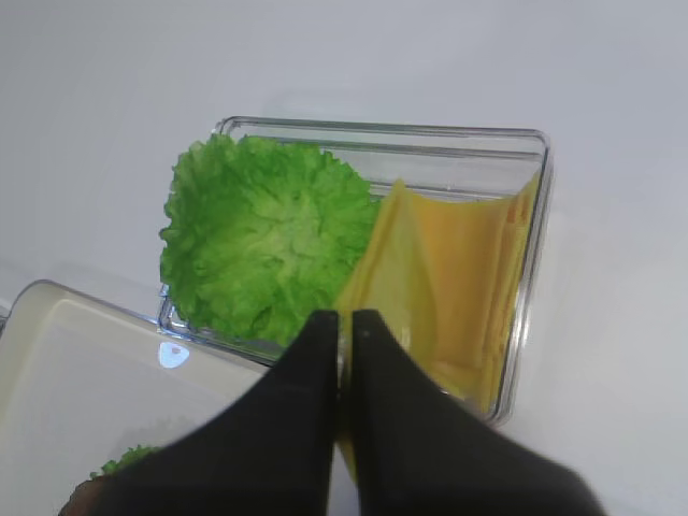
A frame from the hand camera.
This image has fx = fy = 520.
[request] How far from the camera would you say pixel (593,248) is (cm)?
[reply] 28.4 centimetres
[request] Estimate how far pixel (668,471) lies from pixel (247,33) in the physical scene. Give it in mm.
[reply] 416 millimetres
